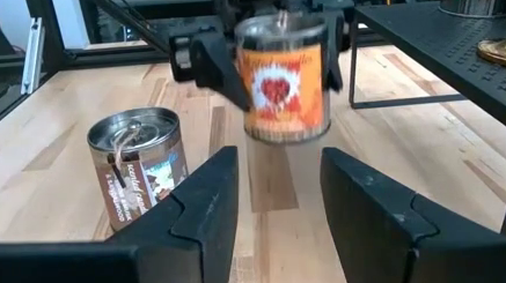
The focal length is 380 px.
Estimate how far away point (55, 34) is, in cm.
75.3
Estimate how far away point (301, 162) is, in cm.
41.8
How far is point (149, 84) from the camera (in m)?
0.676
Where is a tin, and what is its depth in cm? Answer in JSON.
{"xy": [136, 147], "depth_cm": 28.7}
